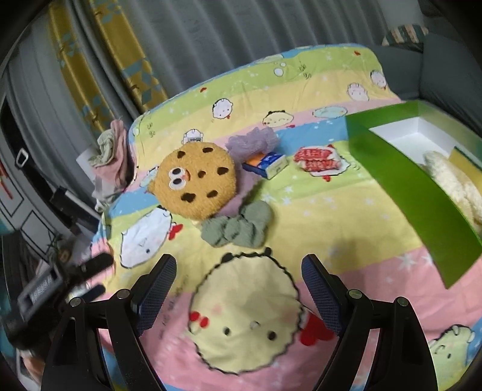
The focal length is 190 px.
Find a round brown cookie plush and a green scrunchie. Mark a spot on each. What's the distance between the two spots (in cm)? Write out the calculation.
Round brown cookie plush: pixel (197, 178), depth ≈ 25.8 cm
Green scrunchie: pixel (237, 228), depth ≈ 22.5 cm
Gap in the image plane ≈ 8.7 cm
Depth gap = 25.8 - 22.5 = 3.3 cm
Straight-line distance = √(gap in the image plane² + depth gap²) = √(8.7² + 3.3²) = 9.3 cm
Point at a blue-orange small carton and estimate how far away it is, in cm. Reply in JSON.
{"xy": [267, 164], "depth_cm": 30.3}
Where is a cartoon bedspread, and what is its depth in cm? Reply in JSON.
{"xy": [331, 210], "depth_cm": 21.6}
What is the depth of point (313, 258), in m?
0.101
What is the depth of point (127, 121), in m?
0.877
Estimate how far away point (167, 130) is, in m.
0.581
